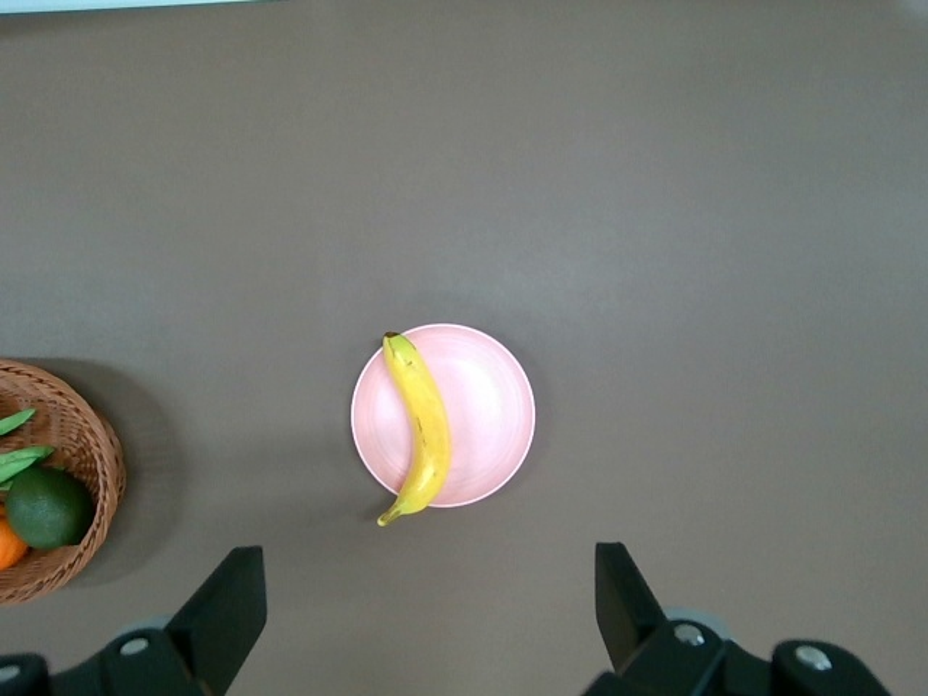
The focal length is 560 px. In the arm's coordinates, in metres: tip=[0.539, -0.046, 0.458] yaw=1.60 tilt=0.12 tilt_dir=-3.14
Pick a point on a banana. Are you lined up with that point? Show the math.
Banana: at (427, 413)
Going straight down, the gripper lands at: (453, 405)
Error right in the picture ≈ -0.027 m
Error up in the picture ≈ -0.005 m
Picture right, in the arm's axes = (cos(yaw), sin(yaw)) = (cos(1.60), sin(1.60)) = (-0.029, 1.000)
Picture up, in the arm's axes = (-sin(yaw), cos(yaw)) = (-1.000, -0.029)
Move = error right × picture right + error up × picture up = -0.027 × (-0.029, 1.000) + (-0.005) × (-1.000, -0.029) = (0.006, -0.027) m
Goal = tip + move = (0.539, -0.046) + (0.006, -0.027) = (0.545, -0.073) m
Length of the move = √(0.006² + (-0.027)²) = 0.028 m
Lined up (within 0.02 m)? 0.028 ≥ 0.02, so no
